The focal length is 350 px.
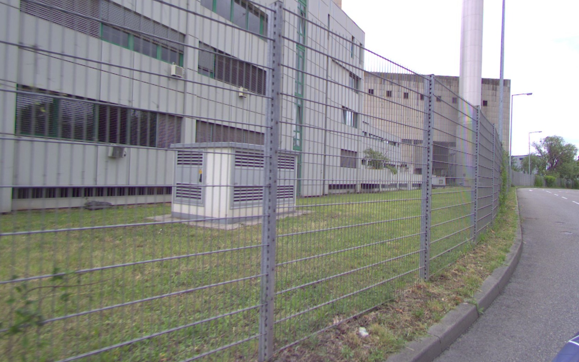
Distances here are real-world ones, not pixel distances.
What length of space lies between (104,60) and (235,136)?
19.3m

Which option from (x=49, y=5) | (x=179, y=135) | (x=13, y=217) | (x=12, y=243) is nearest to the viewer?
(x=49, y=5)

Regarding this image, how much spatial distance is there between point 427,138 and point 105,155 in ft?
44.7

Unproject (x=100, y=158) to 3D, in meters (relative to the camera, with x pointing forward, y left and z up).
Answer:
(14.15, 7.57, 0.89)

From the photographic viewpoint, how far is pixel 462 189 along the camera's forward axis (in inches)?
210

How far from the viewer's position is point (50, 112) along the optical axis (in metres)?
12.8

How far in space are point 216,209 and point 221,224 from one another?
0.57 m

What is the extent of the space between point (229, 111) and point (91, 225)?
42.4 feet

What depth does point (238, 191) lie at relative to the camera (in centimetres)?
811

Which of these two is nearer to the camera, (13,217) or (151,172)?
(13,217)

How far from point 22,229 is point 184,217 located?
353 centimetres

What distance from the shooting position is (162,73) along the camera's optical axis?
1921 mm

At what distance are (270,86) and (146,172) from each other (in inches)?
583

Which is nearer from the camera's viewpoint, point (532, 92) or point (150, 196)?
point (150, 196)

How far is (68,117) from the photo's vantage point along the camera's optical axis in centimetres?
1337

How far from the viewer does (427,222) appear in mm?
8300

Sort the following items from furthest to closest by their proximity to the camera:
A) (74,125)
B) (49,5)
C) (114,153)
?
(114,153) → (74,125) → (49,5)

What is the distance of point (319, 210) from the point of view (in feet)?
33.5

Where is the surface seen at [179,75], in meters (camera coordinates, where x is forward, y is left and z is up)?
(1.97, 0.62, 0.58)

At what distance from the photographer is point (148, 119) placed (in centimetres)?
1623

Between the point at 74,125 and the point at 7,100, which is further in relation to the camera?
the point at 74,125

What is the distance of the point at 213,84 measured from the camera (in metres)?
2.13

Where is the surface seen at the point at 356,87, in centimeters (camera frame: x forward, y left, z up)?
(310, -61, 82)
